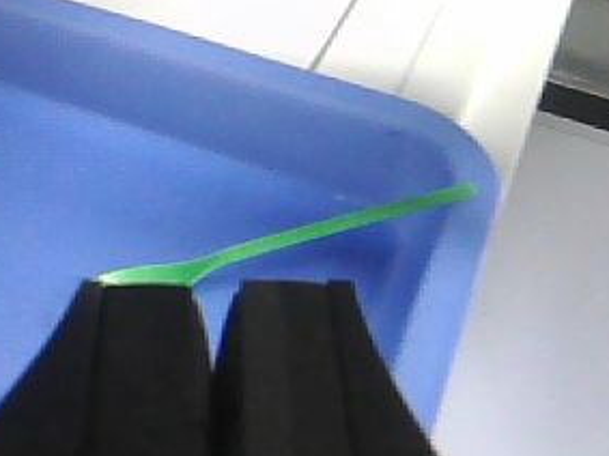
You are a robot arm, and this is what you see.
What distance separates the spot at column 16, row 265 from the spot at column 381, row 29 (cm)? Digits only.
19.1

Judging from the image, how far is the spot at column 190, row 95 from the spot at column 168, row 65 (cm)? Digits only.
1.3

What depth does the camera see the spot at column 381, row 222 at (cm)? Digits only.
35.0

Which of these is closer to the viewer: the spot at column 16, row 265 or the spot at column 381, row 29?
spot at column 16, row 265

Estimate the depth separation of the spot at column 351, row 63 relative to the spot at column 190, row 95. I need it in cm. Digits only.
6.6

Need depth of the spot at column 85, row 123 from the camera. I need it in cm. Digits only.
36.9

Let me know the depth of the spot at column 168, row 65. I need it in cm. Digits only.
35.4

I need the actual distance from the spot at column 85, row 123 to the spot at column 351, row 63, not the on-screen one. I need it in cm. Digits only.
11.3

